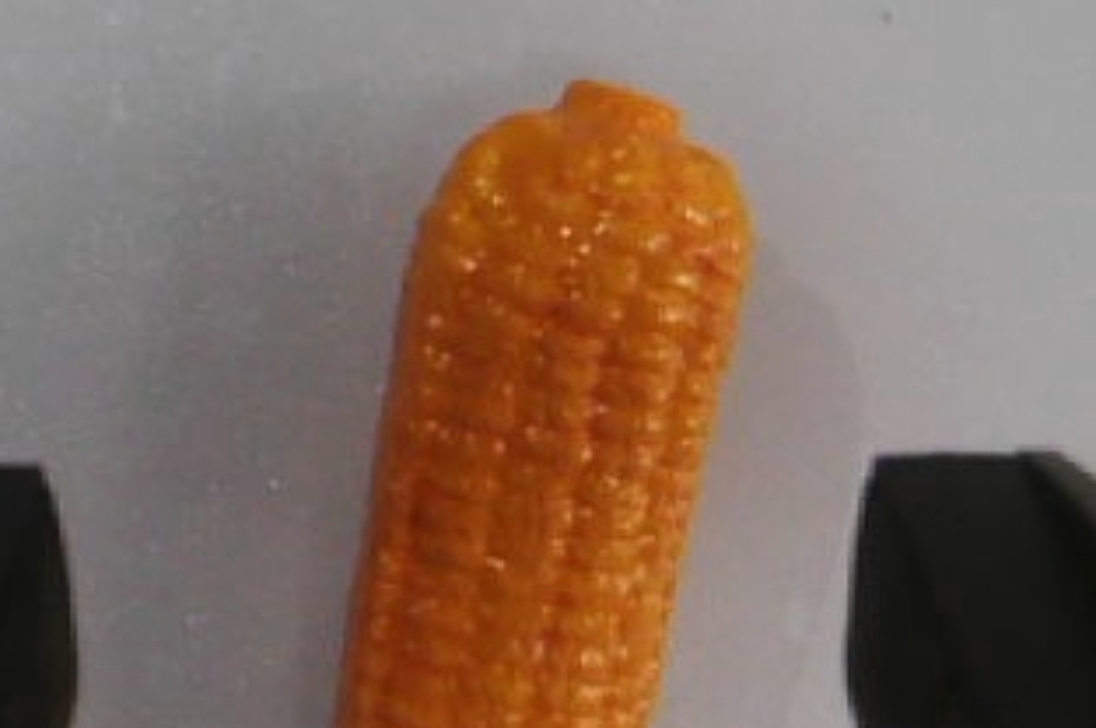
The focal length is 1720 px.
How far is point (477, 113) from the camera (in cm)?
27.4
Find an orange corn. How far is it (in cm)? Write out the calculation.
Position in the image: (583, 243)
Edge pixels: (369, 522), (674, 583)
Span in the image = sqrt((674 - 369)**2 + (583 - 522)**2) = 311 px
Physical span ~ 4.1 cm
Depth = focal length * physical span / span in the image = 1720 * 4.1 / 311 = 22.7 cm
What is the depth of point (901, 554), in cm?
10.5
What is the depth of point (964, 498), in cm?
10.6
